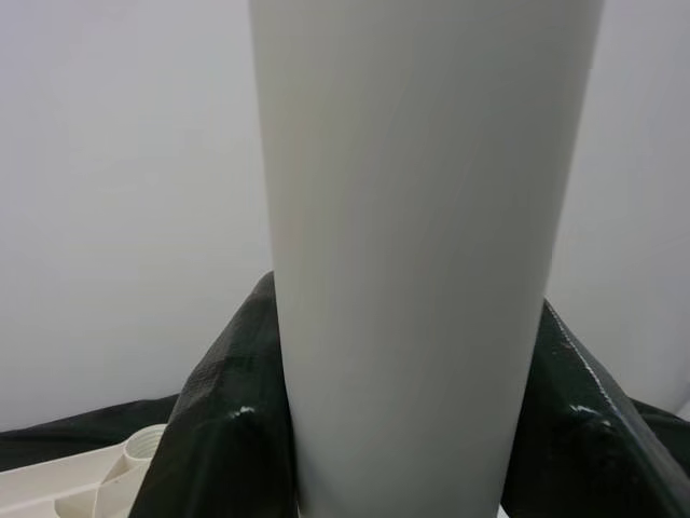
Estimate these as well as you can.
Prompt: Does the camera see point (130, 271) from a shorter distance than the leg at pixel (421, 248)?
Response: No

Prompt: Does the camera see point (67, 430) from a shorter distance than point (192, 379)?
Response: No

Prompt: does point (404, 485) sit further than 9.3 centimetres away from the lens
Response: No

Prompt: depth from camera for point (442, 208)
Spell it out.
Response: Five centimetres

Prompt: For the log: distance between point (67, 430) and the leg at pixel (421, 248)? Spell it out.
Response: Fifty-seven centimetres

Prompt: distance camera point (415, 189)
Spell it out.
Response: Five centimetres

